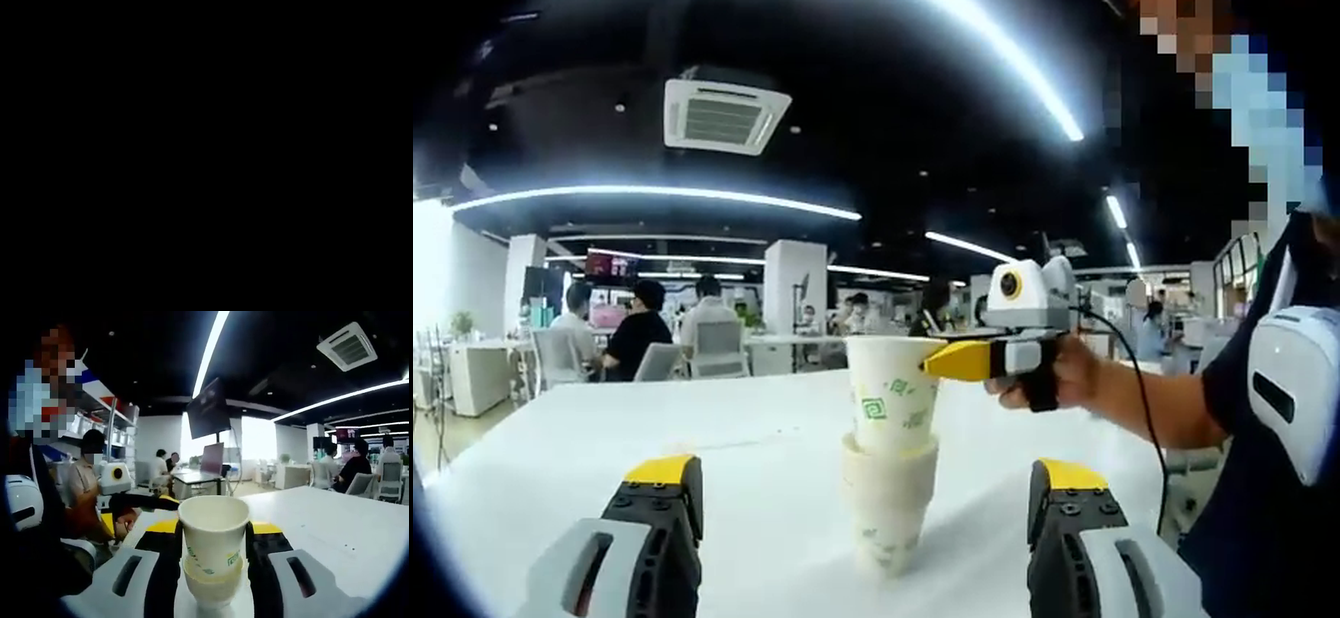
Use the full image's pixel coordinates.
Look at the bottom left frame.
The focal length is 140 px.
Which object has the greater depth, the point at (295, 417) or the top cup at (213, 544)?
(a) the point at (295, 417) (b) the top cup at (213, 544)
a
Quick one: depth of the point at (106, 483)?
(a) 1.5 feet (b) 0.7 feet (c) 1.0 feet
b
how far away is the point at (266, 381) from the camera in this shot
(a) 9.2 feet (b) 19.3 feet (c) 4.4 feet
a
